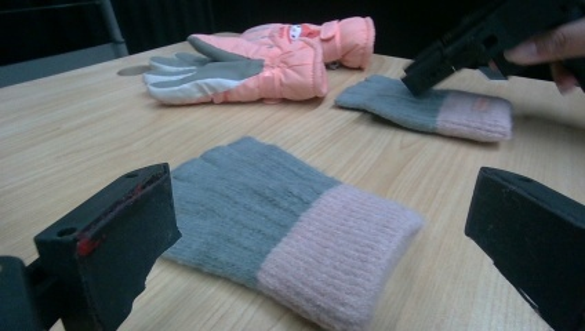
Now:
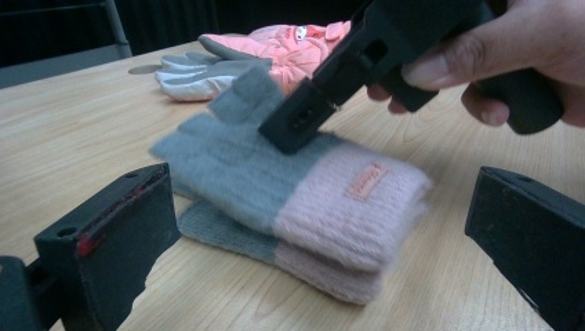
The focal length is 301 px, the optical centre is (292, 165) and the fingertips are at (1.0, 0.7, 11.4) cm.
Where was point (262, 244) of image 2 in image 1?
[244, 268]
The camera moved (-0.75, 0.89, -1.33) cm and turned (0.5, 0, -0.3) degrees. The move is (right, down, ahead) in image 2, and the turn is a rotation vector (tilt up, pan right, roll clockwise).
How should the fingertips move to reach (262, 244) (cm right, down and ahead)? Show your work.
In image 1: (244, 268)
Lens distortion: small
Without the rotation = (244, 268) rotated by (-0.5, 0, 0.3) degrees = (243, 271)
Parallax in y = 271 − 244 = 27 px
Pixels from centre = 271 − 165 = 106 px
Depth = (focal length × move down − pixels from centre × move ahead) ÷ parallax = (301 × 0.89 − 106 × (-1.33)) ÷ 27 = (267.89 − (-140.98)) ÷ 27 = 408.87 ÷ 27 = 15.1 cm
Right of the camera = (x − centre x) × depth ÷ focal length = (262 − 292) × 15.1 ÷ 301 = -1.5 cm
Down from the camera = (y − centre y) × depth ÷ focal length = (244 − 165) × 15.1 ÷ 301 = 4.0 cm
Offset = (right, down, depth) − fingertips = (-1.5, 4.0, 15.1) − (1.0, 0.7, 11.4) = (-2.5, 3.3, 3.7) cm
Between the fingers? no
